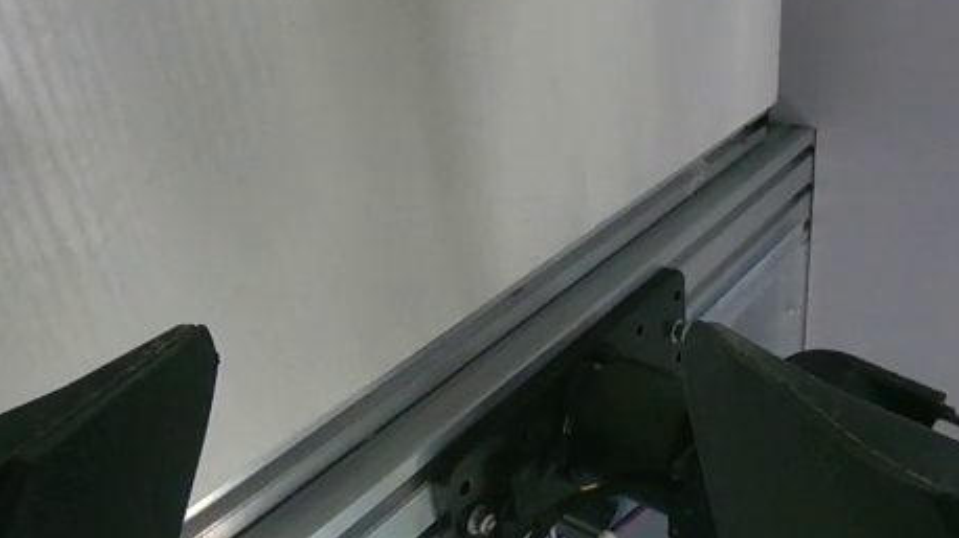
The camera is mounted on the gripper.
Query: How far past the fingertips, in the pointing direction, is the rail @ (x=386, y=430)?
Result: 0.068 meters
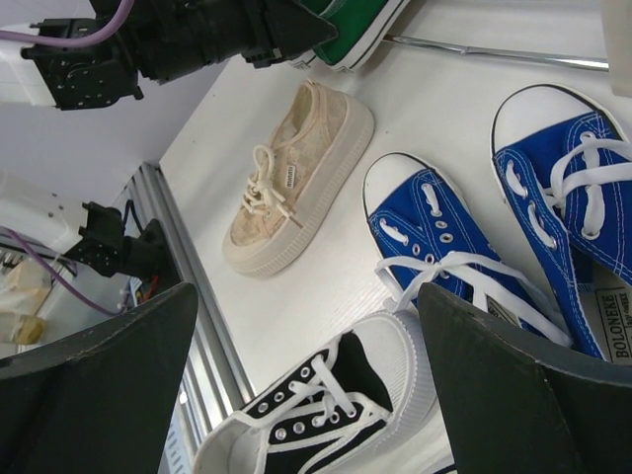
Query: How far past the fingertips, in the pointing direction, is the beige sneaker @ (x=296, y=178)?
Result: 0.245 meters
